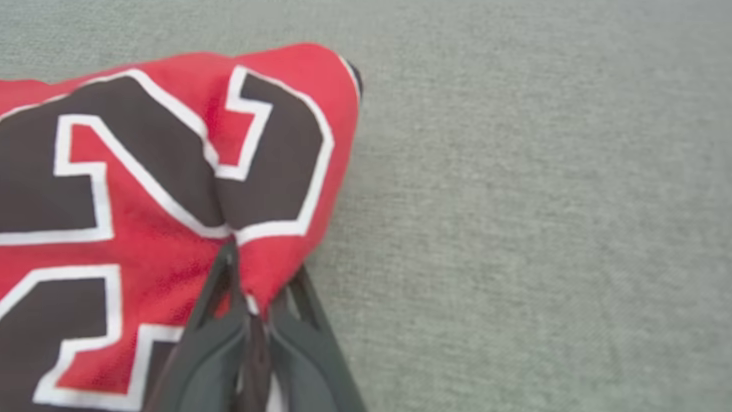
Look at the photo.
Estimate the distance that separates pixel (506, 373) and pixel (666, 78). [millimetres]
142
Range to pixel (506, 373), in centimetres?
11
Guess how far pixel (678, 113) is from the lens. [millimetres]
186
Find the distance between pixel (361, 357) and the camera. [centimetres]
11
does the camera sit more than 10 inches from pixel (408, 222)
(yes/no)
No
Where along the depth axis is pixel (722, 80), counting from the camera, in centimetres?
20
